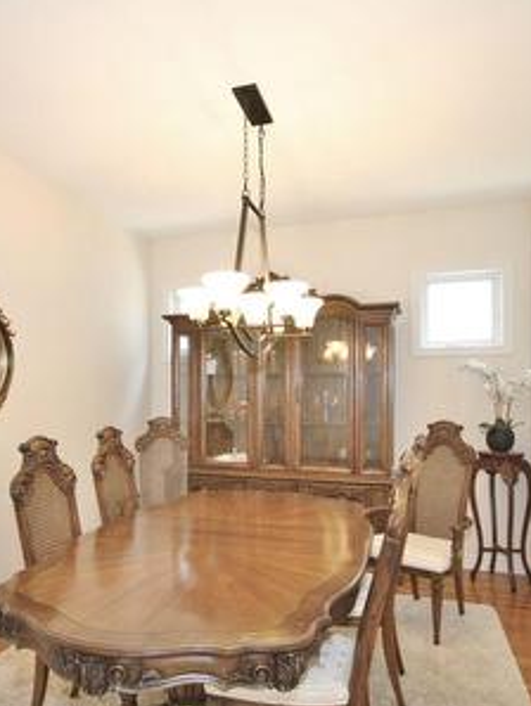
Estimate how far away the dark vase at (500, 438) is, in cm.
376.9
